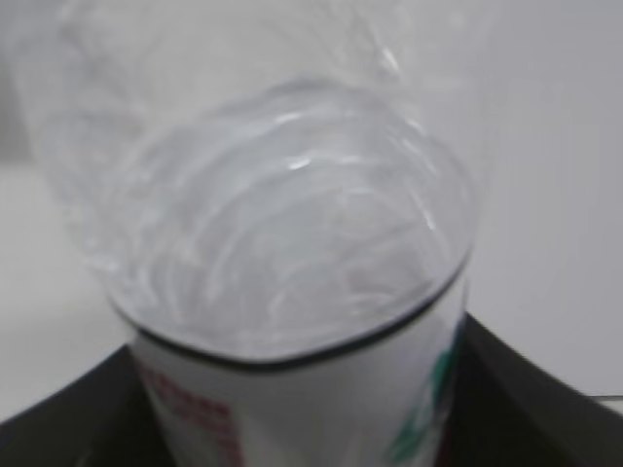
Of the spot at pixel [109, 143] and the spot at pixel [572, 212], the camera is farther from the spot at pixel [572, 212].
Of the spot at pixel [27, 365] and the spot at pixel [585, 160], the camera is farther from the spot at pixel [585, 160].
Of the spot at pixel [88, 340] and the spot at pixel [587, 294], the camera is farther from the spot at pixel [587, 294].
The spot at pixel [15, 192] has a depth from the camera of 8.0 inches.
